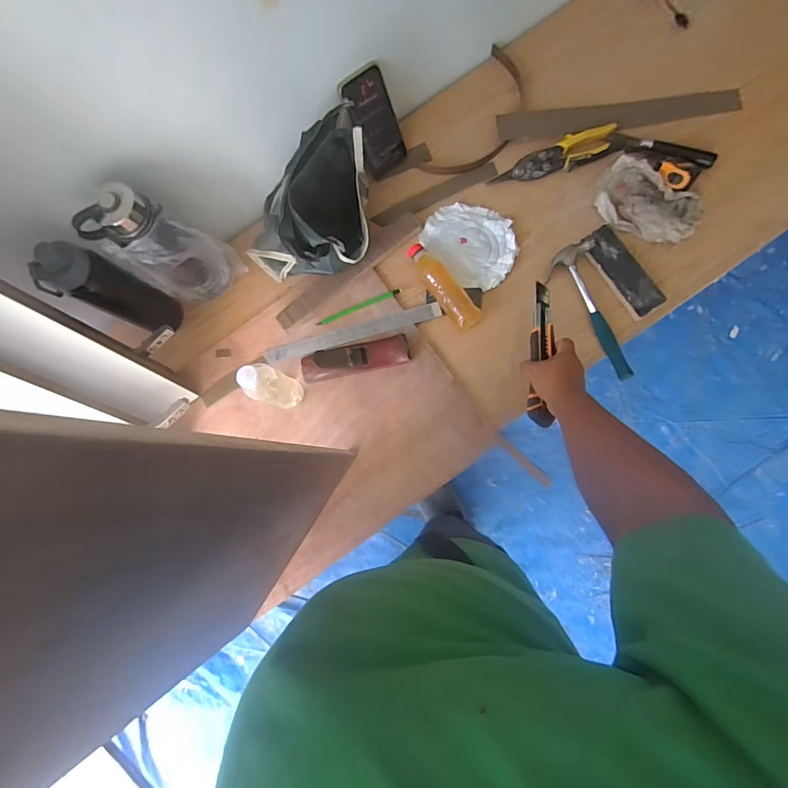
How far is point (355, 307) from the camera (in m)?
0.788
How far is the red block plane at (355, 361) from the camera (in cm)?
75.3
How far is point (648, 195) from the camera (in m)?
0.730
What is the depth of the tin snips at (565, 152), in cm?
78.2
